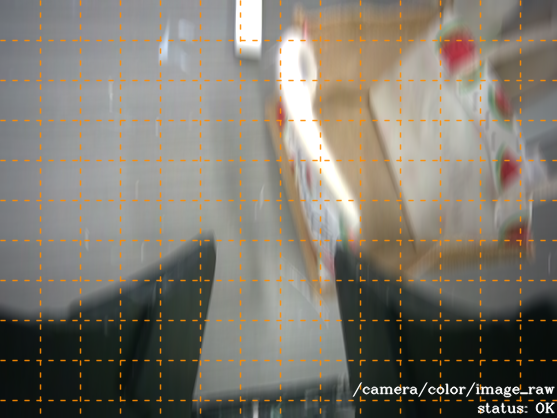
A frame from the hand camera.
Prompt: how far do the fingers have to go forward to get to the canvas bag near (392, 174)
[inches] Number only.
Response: 8.1

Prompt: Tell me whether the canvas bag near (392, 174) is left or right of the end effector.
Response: right

